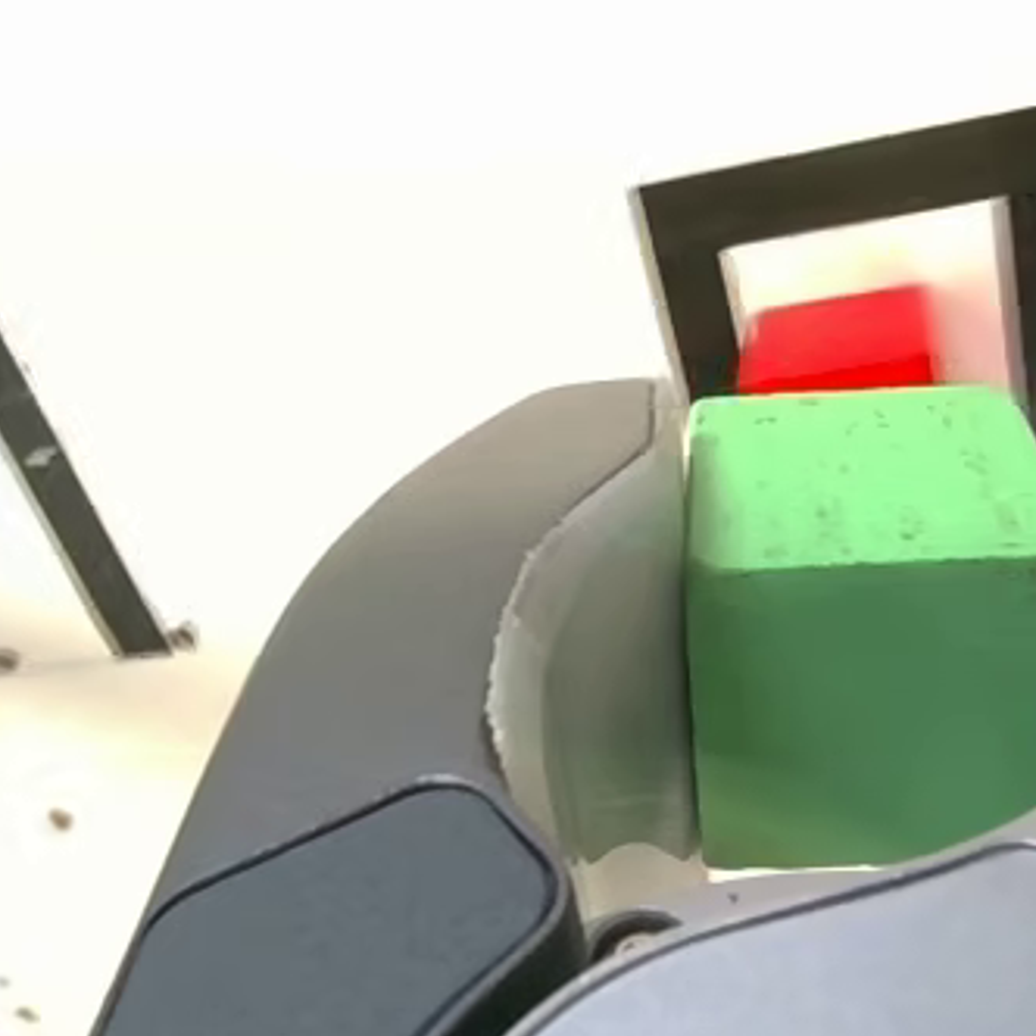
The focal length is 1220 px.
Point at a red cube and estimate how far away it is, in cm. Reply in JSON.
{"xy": [837, 338], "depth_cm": 26.3}
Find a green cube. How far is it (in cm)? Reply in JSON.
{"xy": [881, 613], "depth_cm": 11.2}
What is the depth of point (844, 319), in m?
0.27
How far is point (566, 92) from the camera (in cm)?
26.7
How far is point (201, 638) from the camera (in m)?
0.36
